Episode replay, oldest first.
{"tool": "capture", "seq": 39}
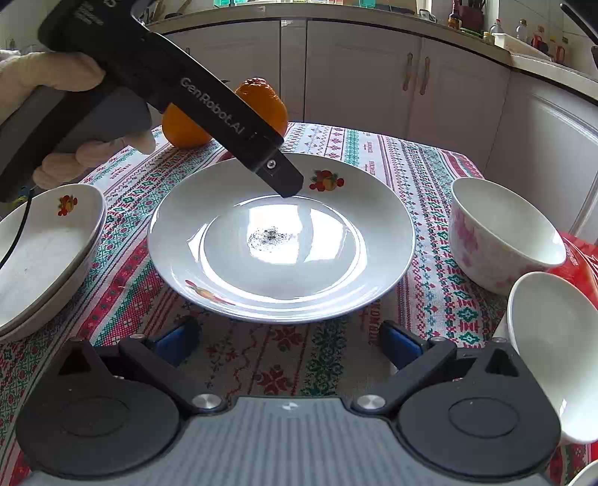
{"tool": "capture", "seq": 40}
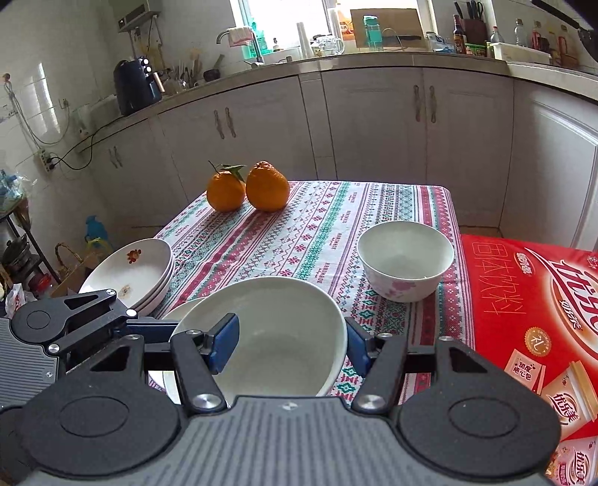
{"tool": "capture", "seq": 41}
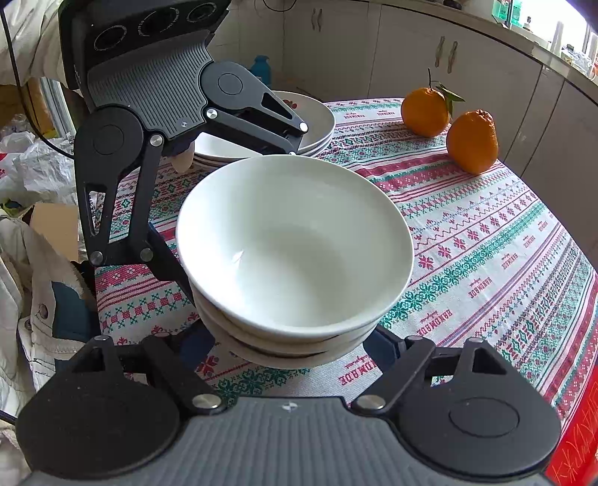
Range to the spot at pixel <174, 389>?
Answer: 6.1 centimetres
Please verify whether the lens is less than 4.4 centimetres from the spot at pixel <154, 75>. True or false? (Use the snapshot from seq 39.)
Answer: False
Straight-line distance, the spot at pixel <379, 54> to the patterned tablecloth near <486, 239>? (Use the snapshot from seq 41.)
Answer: 118.6 centimetres
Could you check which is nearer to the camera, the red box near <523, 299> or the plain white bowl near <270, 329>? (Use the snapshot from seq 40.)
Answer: The plain white bowl
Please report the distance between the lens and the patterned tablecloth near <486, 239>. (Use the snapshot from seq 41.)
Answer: 25.1 centimetres
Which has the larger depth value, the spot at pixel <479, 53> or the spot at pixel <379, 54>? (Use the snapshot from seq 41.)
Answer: The spot at pixel <379, 54>
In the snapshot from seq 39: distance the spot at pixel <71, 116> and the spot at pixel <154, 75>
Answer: 6.5 centimetres
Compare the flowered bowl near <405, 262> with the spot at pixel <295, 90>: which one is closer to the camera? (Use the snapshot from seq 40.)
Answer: The flowered bowl near <405, 262>
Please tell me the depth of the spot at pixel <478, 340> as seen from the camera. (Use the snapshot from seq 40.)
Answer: 23.7 centimetres
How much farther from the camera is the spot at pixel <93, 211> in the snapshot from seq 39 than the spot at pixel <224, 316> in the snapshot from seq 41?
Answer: 9.6 centimetres
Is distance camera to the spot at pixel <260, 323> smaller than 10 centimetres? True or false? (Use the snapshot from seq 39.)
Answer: False
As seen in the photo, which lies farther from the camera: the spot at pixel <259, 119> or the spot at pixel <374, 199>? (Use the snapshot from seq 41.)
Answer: The spot at pixel <259, 119>
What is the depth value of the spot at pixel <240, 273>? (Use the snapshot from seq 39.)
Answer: 18.2 centimetres
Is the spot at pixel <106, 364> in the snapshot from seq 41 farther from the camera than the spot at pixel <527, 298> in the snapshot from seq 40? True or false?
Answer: False
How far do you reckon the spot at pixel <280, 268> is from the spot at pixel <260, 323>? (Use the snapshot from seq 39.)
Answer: 4.4 centimetres
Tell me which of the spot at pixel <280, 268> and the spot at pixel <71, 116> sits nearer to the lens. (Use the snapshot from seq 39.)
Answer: The spot at pixel <71, 116>
